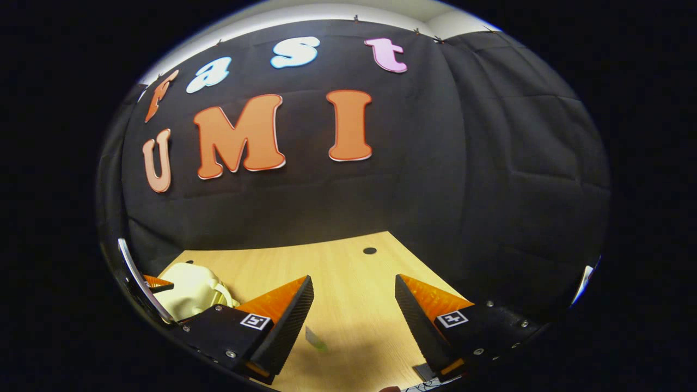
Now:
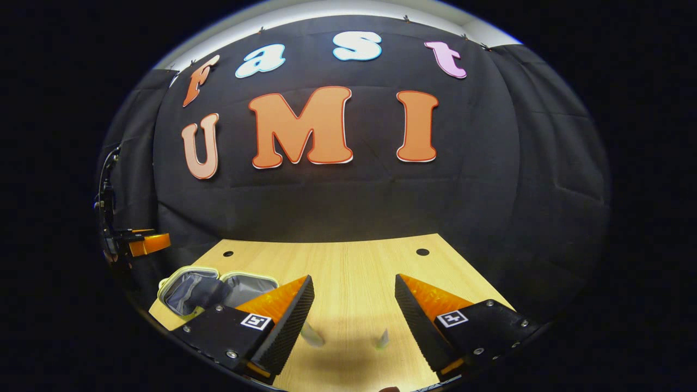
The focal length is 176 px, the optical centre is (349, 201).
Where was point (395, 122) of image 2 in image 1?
[327, 123]
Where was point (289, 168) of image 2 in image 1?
[230, 177]
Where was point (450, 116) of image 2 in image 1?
[386, 111]
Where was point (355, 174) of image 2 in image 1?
[292, 178]
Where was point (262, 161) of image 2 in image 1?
[206, 172]
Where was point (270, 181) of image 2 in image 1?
[215, 190]
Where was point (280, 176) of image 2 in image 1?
[223, 185]
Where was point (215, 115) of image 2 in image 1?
[168, 131]
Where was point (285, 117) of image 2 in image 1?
[223, 128]
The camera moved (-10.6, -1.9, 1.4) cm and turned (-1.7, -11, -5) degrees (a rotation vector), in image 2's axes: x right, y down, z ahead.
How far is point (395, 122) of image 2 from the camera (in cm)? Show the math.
In image 1: (327, 123)
Lens distortion: too large to triangulate
Depth by eye ~ 54.4 cm
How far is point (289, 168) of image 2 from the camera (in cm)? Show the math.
In image 1: (230, 177)
Lens distortion: too large to triangulate
Depth by eye ~ 59.0 cm
